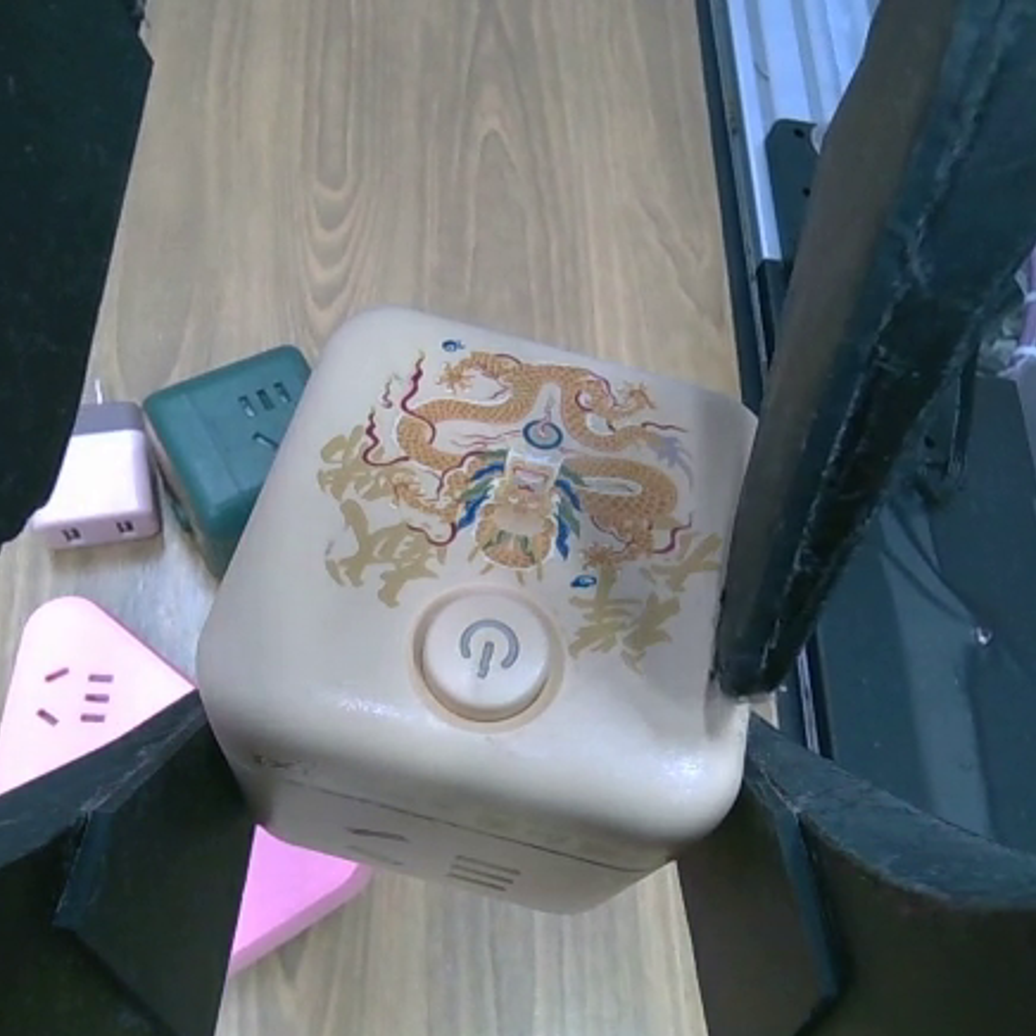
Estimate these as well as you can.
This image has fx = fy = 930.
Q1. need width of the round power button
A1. about 13 millimeters

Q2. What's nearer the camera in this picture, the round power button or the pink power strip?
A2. the round power button

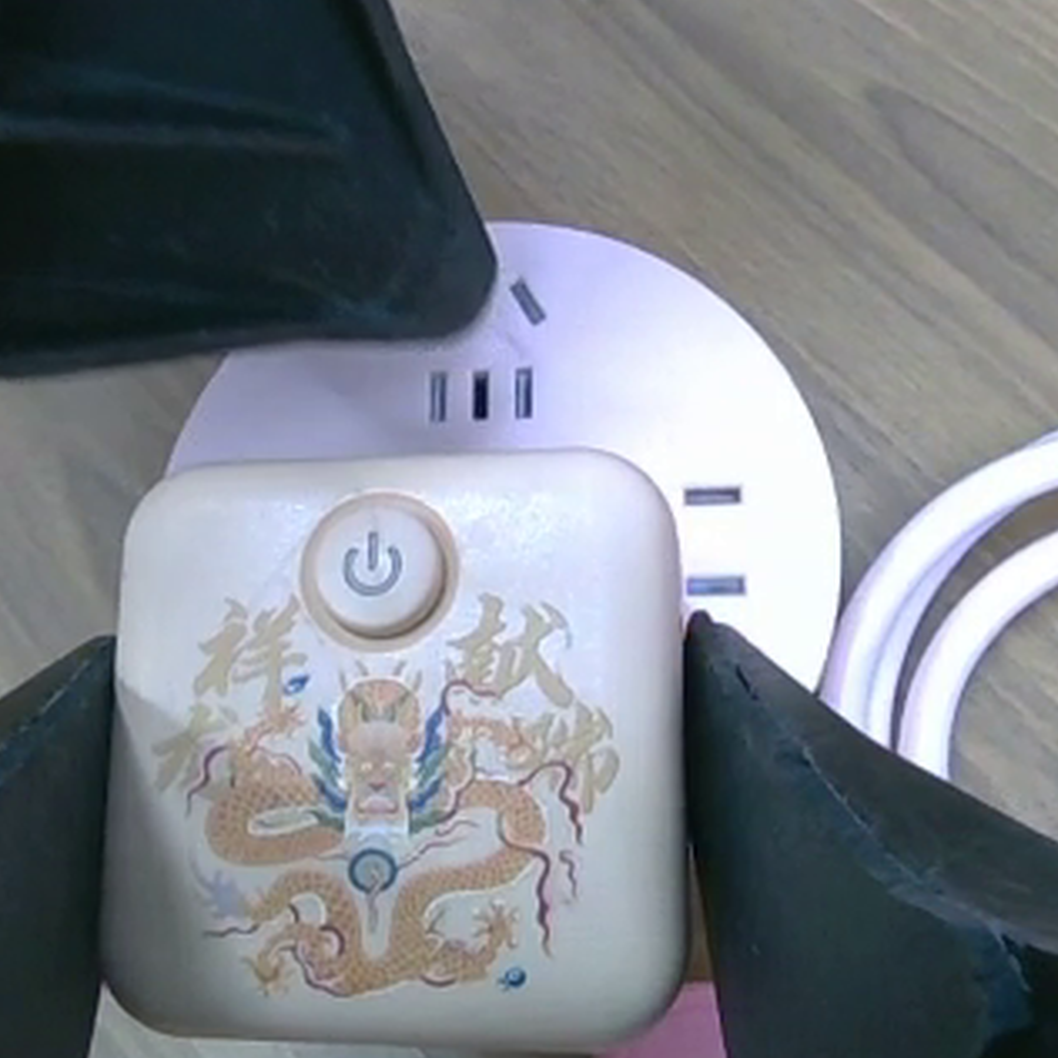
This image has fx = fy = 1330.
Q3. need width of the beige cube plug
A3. about 55 millimeters

